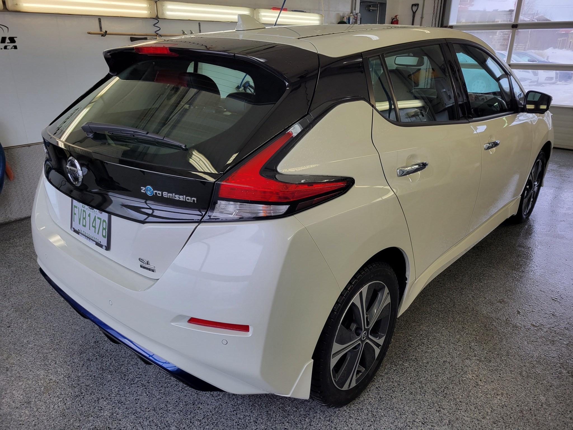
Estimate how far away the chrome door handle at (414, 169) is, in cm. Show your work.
Opposite edges: (396, 172), (427, 165)
Real span ~ 12.6 cm
Span in pixels = sqrt((427 - 396)**2 + (172 - 165)**2) = 32 px
Focal length ~ 430 px
Distance = focal length * real span / span in pixels = 430 * 12.6 / 32 = 169.3 cm
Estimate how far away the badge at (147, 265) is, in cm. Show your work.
Opposite edges: (138, 258), (155, 271)
Real span ~ 7.3 cm
Span in pixels = sqrt((155 - 138)**2 + (271 - 258)**2) = 21 px
Distance = focal length * real span / span in pixels = 430 * 7.3 / 21 = 149.5 cm
